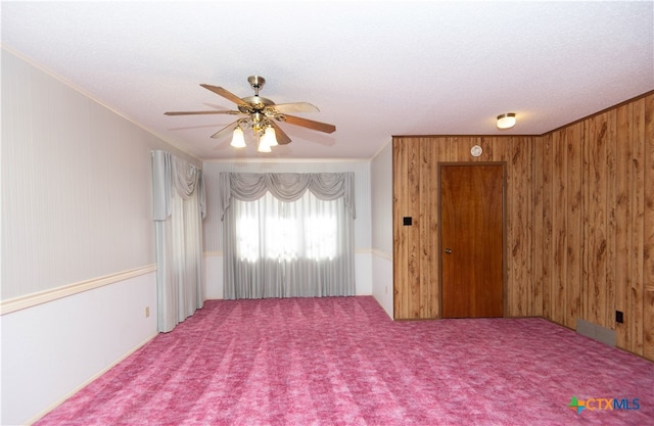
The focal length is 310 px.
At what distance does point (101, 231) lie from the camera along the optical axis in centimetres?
279

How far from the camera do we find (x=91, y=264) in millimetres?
2646

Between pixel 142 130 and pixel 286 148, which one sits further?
pixel 286 148

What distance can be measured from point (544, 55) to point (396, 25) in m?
1.12

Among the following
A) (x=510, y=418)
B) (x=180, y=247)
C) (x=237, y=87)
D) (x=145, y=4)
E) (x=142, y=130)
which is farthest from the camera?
(x=180, y=247)

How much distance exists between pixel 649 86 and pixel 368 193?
3.73 m

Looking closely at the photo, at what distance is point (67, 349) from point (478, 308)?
4.43 meters

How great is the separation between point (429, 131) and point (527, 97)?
122 centimetres

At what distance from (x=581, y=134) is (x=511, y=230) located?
54.3 inches

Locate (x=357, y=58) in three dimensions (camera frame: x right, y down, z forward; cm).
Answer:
(21, -105, 210)

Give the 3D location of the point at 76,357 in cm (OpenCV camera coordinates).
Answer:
(-197, 113, 242)

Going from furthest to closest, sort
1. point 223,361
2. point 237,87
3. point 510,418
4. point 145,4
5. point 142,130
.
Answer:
1. point 142,130
2. point 223,361
3. point 237,87
4. point 510,418
5. point 145,4

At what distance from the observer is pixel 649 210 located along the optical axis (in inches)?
111

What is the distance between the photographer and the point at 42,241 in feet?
7.04

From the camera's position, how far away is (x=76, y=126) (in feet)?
8.27

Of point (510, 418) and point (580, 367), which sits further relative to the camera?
point (580, 367)

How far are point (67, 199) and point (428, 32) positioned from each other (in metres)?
2.85

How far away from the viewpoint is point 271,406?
224cm

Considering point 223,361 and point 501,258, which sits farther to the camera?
point 501,258

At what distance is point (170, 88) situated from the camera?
2533 mm

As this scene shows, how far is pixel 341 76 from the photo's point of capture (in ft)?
7.70

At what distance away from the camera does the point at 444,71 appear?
228 centimetres

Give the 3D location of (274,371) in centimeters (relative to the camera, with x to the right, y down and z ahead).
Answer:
(-47, 141, 275)
